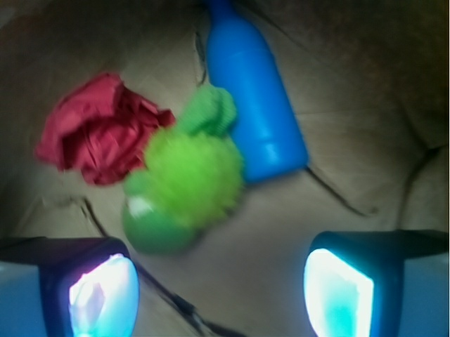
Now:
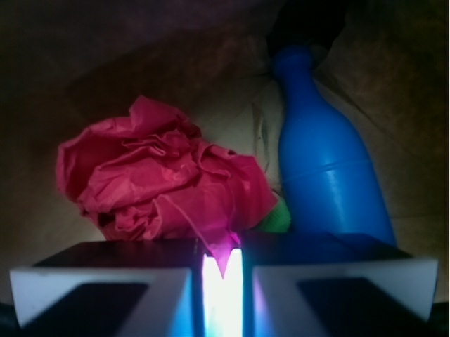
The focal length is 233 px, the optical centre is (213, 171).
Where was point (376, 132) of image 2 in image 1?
[293, 46]
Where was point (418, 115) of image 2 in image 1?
[323, 28]
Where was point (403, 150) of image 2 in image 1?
[315, 60]
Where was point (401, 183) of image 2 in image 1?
[313, 86]
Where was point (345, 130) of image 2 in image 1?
[251, 32]
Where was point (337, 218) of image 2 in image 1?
[241, 93]
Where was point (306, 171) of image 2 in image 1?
[222, 64]
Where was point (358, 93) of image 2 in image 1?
[275, 13]
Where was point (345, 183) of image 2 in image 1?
[248, 68]
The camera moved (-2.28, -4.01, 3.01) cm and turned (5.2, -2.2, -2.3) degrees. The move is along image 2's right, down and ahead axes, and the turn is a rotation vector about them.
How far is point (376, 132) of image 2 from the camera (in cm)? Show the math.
Match in image 1: (293, 46)
Lens distortion: too large to triangulate
Depth: about 10.5 cm
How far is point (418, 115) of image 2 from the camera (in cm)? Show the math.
Match in image 1: (323, 28)
Lens distortion: too large to triangulate
Depth: about 9.5 cm
